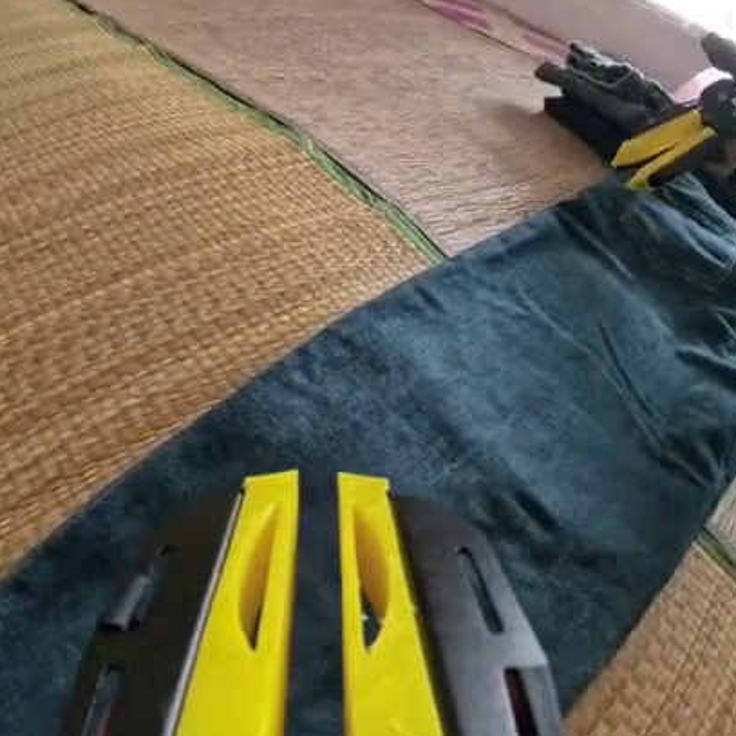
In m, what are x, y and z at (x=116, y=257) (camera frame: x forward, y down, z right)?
(0.318, -0.080, -0.167)

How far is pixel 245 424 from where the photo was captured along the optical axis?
9.76 inches

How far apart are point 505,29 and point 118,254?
151.2cm

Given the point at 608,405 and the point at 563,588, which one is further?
the point at 608,405

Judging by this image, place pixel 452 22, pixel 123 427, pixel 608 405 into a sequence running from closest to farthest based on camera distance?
pixel 123 427 < pixel 608 405 < pixel 452 22

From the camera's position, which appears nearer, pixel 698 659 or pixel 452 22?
pixel 698 659

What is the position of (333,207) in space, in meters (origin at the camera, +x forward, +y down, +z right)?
(0.416, -0.134, -0.027)

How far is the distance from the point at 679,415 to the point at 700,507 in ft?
0.262

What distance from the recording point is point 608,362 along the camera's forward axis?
1.233 ft

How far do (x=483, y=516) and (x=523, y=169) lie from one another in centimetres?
50.0

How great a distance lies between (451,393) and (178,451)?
0.161 metres

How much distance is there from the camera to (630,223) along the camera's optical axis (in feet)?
1.725

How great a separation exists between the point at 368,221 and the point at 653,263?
0.315m

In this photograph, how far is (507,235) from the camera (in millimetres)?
462

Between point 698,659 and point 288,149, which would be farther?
point 288,149

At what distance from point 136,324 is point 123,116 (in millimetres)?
304

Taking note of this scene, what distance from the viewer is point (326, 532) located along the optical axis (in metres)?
0.224

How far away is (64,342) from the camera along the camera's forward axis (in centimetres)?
26.3

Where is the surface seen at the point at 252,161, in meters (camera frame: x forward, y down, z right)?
(0.432, -0.185, -0.098)

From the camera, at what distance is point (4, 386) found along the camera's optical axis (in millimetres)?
235

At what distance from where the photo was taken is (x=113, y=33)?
0.641 meters

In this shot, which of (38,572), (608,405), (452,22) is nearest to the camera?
(38,572)

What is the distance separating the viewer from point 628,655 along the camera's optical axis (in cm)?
23.7
